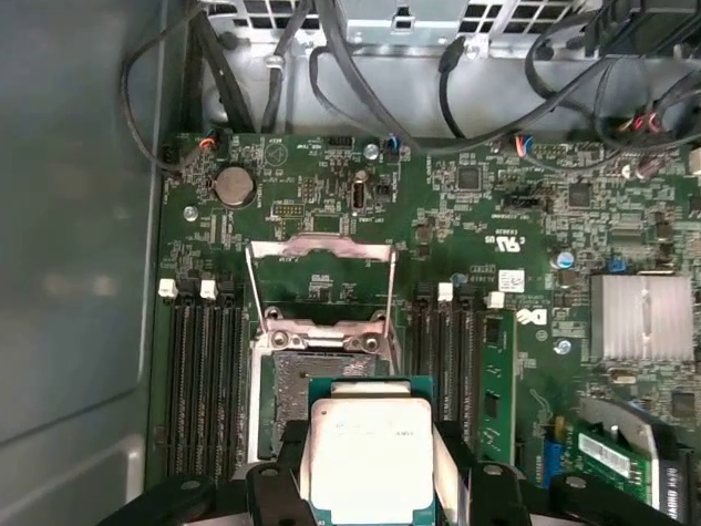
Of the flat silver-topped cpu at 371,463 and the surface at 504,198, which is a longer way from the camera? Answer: The surface at 504,198, I'd say.
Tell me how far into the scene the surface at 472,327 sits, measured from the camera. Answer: Maybe 220 millimeters.
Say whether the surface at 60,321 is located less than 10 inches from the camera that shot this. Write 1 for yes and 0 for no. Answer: 1
